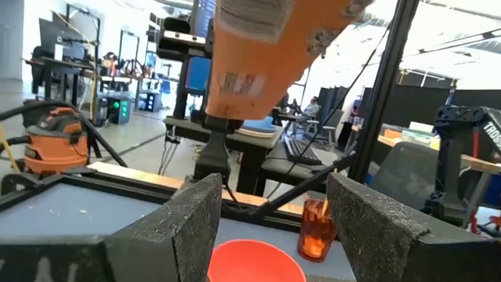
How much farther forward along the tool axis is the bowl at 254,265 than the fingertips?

0.25 m ahead.

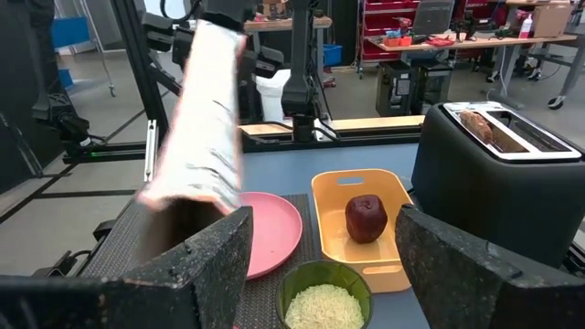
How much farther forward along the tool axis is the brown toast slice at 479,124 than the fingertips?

0.29 m ahead.

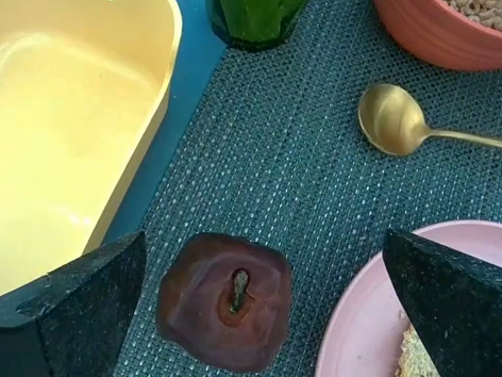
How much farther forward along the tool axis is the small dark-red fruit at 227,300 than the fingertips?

0.02 m ahead.

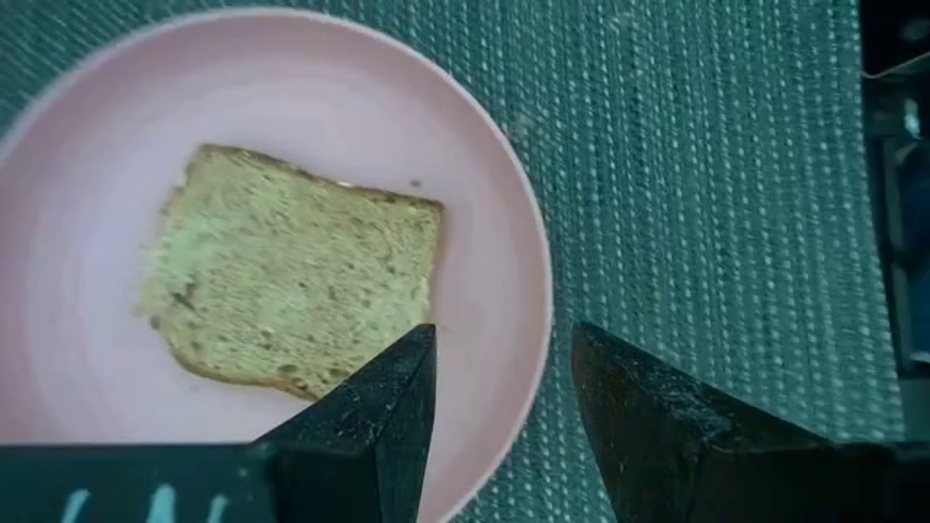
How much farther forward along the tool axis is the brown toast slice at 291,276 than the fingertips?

0.07 m ahead.

